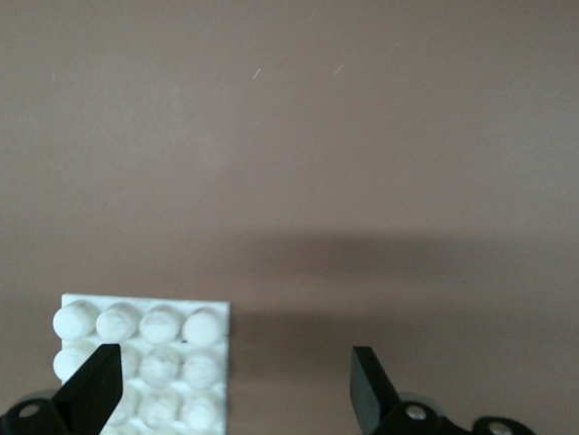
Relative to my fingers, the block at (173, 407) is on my left.
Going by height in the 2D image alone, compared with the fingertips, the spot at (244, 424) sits lower.
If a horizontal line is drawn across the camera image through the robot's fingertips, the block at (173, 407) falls below it.
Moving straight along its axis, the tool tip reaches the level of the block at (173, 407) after 11.0 cm.
